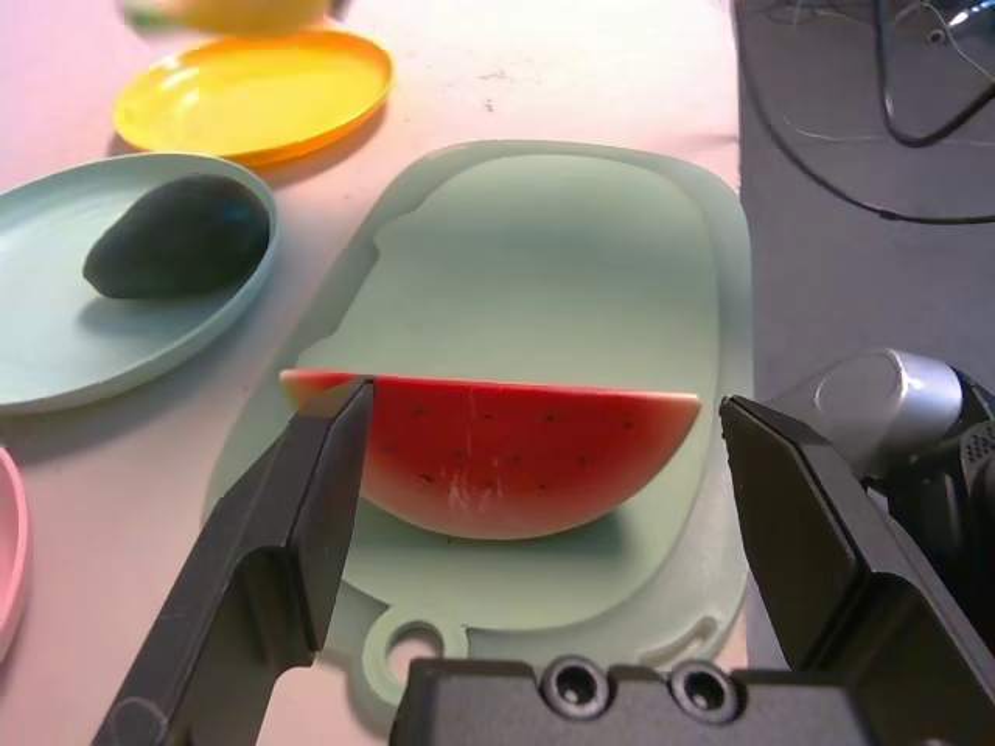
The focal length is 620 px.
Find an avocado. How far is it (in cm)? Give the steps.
Location: (195, 233)
Edge pixels: (86, 262), (267, 216)
Size in pixels = √((267 - 86)² + (262 - 216)²) = 187 px
Real size ≈ 9.1 cm
Depth = focal length · real size / size in pixels = 620 · 9.1 / 187 = 30.2 cm
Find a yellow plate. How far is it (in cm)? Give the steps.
Location: (254, 101)
Edge pixels: (113, 114), (389, 88)
Size in pixels = √((389 - 113)² + (114 - 88)²) = 277 px
Real size ≈ 19.3 cm
Depth = focal length · real size / size in pixels = 620 · 19.3 / 277 = 43.2 cm
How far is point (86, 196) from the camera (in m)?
0.377
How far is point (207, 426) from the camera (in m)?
0.273
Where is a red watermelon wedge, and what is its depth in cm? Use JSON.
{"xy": [474, 459], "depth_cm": 19.5}
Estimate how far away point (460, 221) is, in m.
0.349
